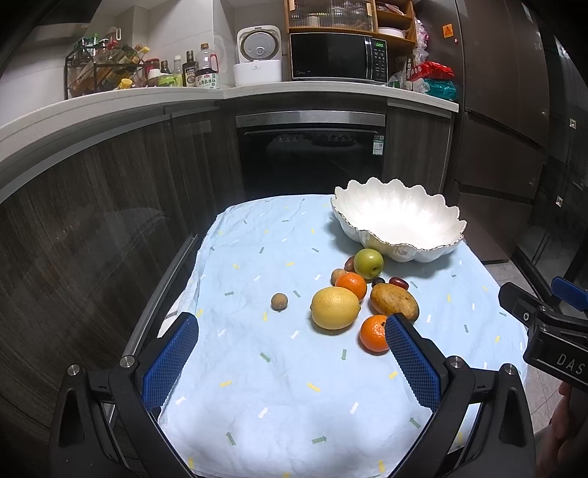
Operator: How far back from the surface at (138, 168) is the dishwasher at (309, 153) along the optical axis? Answer in inches. No need to be exact. Answer in JSON.
Robot: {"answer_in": 20}
Operator: Please report the distance between the lens and the green apple at (368, 264). Answer in inches. No need to be exact. Answer in JSON.
Robot: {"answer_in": 13}
Operator: Depth of the light blue cloth at (279, 368) from the viewer? Answer in inches. No need to be exact. Answer in JSON.
Robot: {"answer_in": 9}
Operator: Between the lemon at (334, 307) and the white scalloped bowl at (398, 216), how much farther out is the latter? Answer in inches. No need to be exact. Answer in JSON.
Robot: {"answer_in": 9}
Operator: The surface at (258, 174) or the mango at (394, 302), which one's closer? Answer in JSON.
Robot: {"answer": "mango at (394, 302)"}
Operator: Where along the depth axis is the lone brown longan at (279, 302), counting from the camera? Answer in inches. No need to be exact. Answer in JSON.
Robot: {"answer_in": 12}
Operator: Estimate depth: the surface at (277, 389). Answer in inches. No need to be exact. Answer in JSON.
Robot: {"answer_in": 8}
